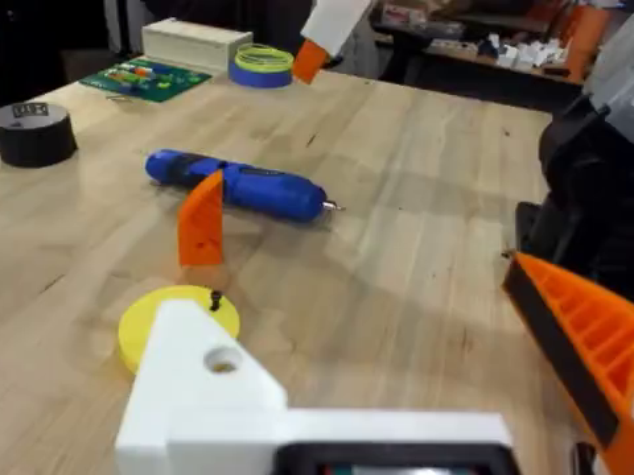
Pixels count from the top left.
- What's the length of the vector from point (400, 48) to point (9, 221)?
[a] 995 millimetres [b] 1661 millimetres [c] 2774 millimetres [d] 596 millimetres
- b
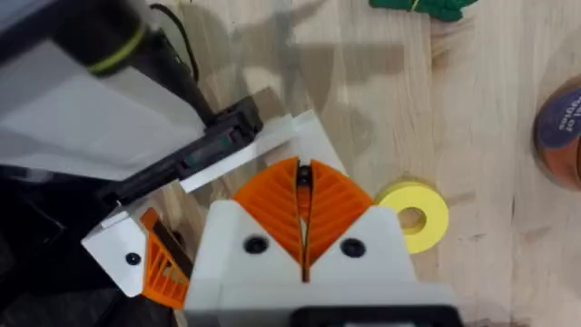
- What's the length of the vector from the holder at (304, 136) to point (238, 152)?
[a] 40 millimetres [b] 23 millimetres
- a
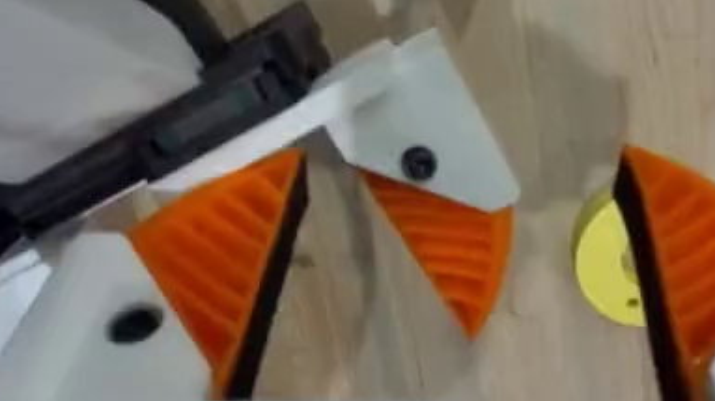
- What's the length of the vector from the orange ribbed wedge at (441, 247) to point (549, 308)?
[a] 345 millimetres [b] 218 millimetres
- b
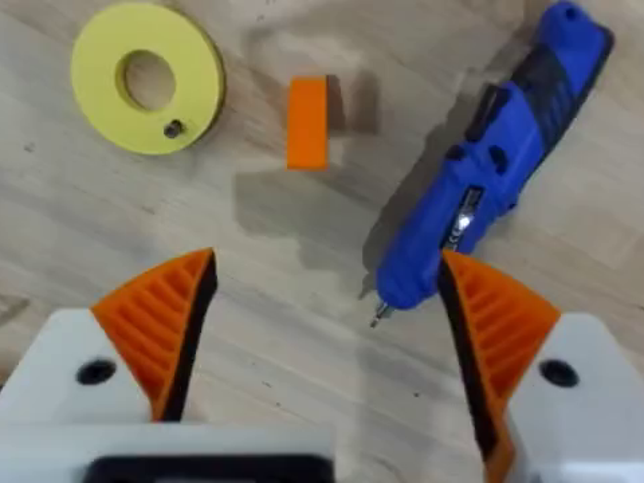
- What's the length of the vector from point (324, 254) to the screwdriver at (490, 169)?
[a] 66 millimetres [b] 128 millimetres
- b
